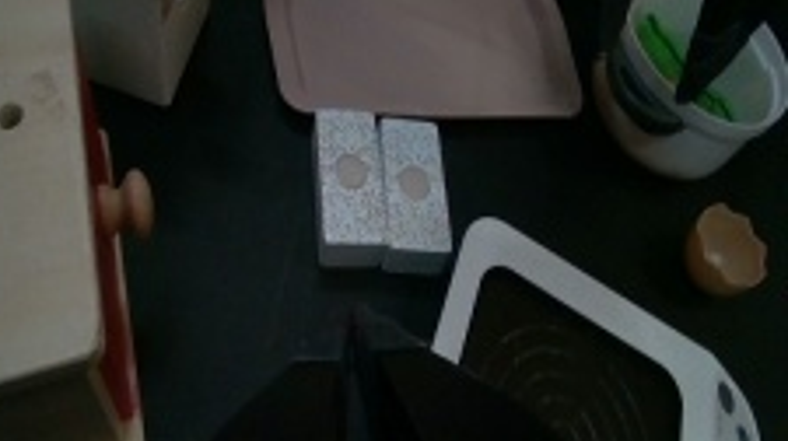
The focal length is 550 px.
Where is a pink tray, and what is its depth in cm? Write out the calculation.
Position in the image: (383, 15)
Endpoints: (267, 9), (561, 24)
Size in the image = √((561 - 267)² + (24 - 9)²) = 294 px
Physical size ≈ 24.6 cm
Distance from the camera = focal length × physical size / size in the image = 550 × 24.6 / 294 = 46.0 cm
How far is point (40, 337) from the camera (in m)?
0.178
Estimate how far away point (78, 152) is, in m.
0.204
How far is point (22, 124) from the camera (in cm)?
20.5
